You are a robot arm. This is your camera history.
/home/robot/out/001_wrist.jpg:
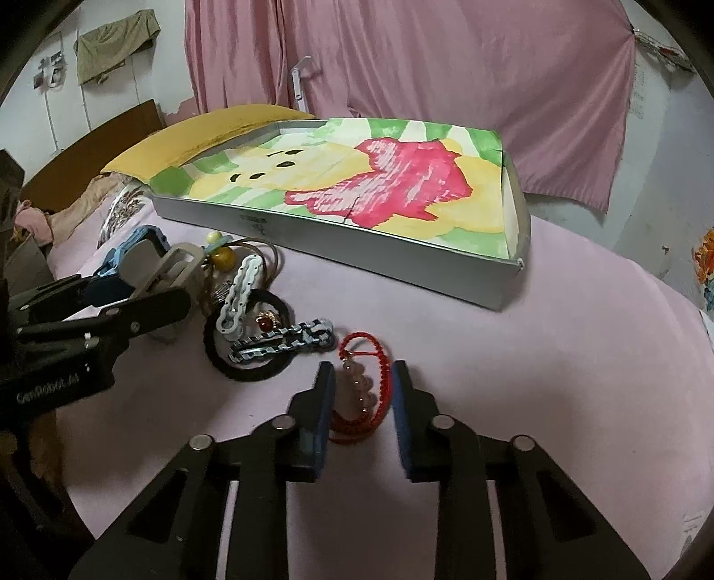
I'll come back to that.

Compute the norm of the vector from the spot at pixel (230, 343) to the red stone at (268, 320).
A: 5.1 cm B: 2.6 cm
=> B: 2.6 cm
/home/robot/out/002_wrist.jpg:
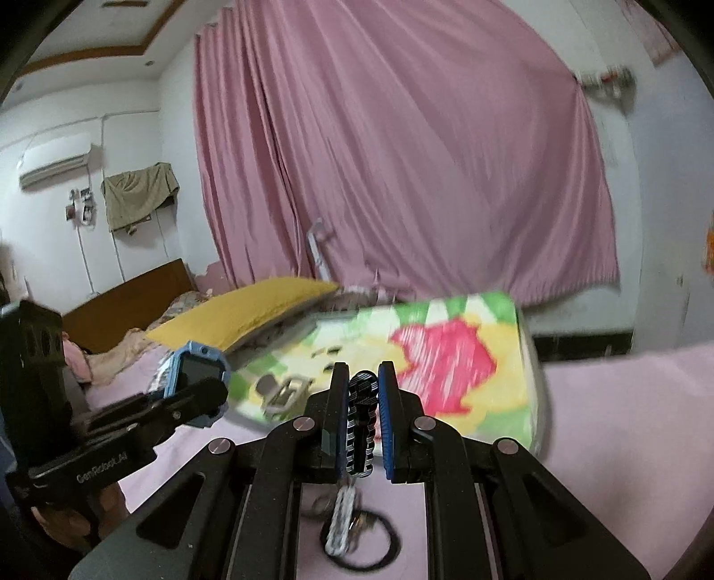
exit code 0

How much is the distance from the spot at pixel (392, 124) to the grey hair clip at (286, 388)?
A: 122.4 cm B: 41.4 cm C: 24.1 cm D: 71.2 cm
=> A: 122.4 cm
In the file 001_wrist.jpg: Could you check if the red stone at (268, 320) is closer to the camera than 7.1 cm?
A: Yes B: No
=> B: No
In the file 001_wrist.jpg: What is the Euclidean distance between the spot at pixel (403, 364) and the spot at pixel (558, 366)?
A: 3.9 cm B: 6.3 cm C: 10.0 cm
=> C: 10.0 cm
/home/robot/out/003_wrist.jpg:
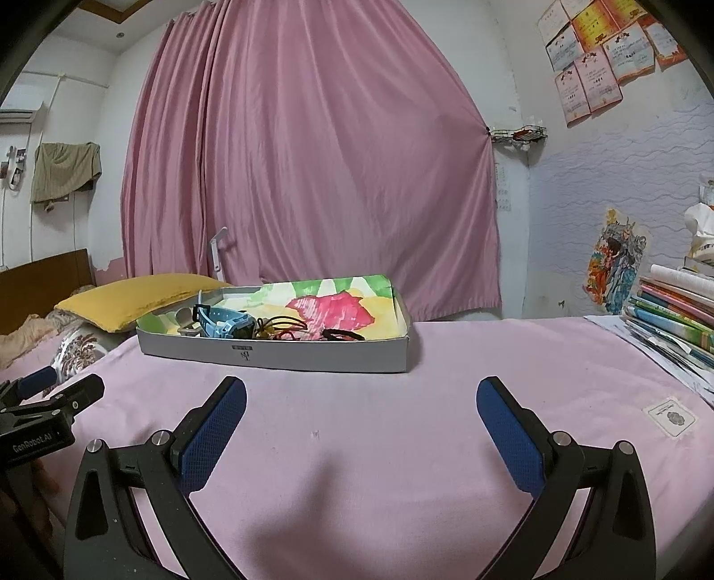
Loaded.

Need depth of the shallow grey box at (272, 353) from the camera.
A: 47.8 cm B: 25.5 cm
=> B: 25.5 cm
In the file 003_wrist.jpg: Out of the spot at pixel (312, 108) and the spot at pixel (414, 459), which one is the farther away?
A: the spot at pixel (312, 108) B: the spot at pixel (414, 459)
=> A: the spot at pixel (312, 108)
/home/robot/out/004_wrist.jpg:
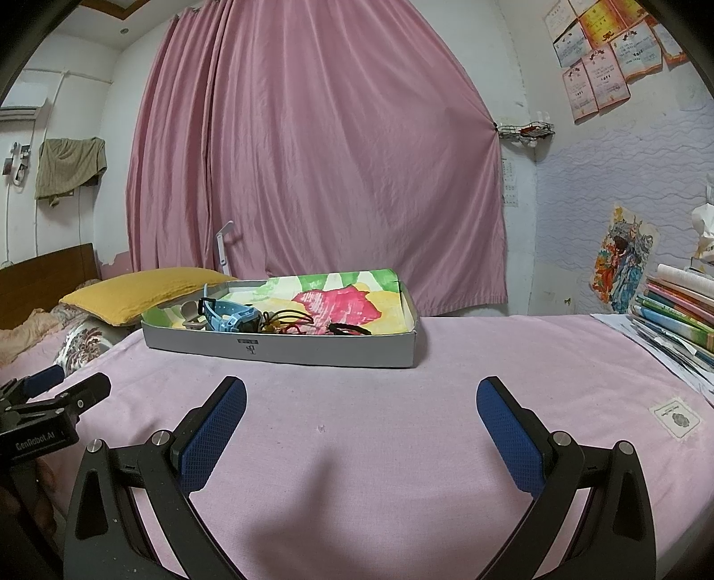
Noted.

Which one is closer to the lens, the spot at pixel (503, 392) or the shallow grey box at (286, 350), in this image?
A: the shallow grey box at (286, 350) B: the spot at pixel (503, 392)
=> B: the spot at pixel (503, 392)
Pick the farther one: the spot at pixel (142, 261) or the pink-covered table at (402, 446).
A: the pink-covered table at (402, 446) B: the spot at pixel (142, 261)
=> B: the spot at pixel (142, 261)
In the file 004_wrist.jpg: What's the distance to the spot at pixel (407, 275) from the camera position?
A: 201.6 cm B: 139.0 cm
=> B: 139.0 cm
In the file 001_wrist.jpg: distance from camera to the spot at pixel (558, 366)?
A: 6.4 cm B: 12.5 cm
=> B: 12.5 cm
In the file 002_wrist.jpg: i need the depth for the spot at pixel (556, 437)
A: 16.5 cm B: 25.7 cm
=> A: 16.5 cm
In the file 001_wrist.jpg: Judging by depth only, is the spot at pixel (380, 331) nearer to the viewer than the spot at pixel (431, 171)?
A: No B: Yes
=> B: Yes
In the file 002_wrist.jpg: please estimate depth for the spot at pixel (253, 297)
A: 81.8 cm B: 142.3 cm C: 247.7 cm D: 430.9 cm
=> A: 81.8 cm
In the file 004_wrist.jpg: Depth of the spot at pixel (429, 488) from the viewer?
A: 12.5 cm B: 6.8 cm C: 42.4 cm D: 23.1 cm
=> A: 12.5 cm
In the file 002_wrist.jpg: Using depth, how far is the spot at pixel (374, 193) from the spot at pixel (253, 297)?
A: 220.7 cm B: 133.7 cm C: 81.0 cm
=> C: 81.0 cm
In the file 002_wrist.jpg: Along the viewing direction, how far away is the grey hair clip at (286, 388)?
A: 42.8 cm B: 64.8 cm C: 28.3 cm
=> C: 28.3 cm
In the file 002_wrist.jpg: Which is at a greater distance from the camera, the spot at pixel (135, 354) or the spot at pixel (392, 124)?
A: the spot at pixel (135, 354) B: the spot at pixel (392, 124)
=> A: the spot at pixel (135, 354)
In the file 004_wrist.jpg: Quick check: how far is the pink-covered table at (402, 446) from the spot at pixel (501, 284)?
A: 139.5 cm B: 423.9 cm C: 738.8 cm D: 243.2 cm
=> A: 139.5 cm
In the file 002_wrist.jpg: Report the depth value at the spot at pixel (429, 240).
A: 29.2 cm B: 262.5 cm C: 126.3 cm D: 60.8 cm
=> C: 126.3 cm
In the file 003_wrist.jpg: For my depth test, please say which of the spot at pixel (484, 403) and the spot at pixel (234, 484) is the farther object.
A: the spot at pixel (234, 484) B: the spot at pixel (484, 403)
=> A: the spot at pixel (234, 484)
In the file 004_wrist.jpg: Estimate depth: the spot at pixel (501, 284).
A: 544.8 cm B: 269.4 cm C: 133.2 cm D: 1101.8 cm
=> C: 133.2 cm
